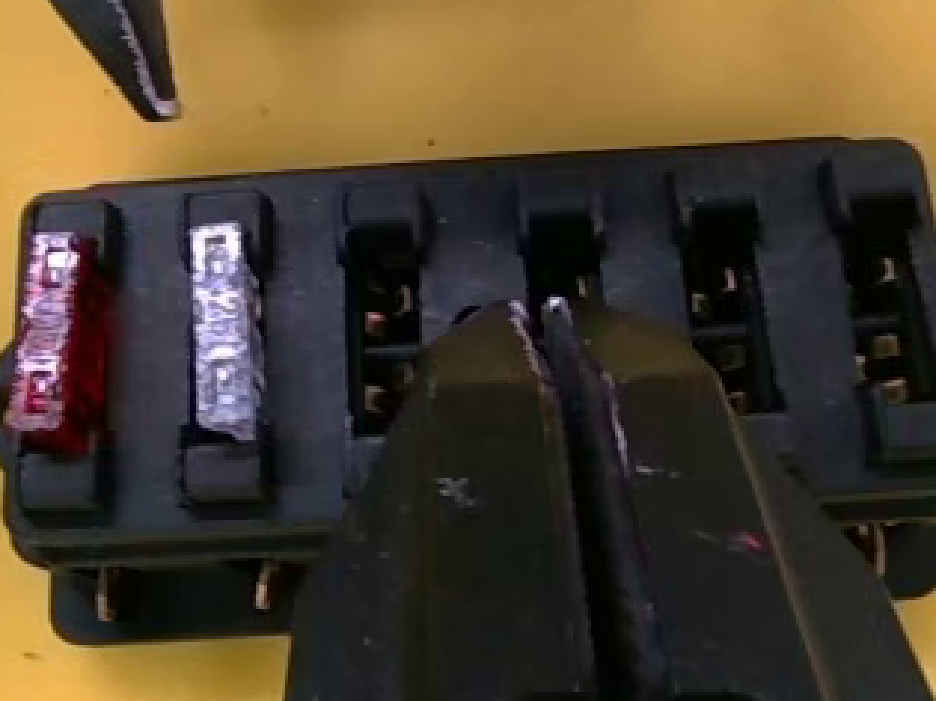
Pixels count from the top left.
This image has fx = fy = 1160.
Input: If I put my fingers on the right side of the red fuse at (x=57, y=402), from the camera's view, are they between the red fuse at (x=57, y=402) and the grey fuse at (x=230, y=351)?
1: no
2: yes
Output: 2
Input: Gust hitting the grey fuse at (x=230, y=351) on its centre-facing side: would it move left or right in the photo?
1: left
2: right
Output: 1
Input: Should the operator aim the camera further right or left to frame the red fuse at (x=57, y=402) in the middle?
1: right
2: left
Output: 2
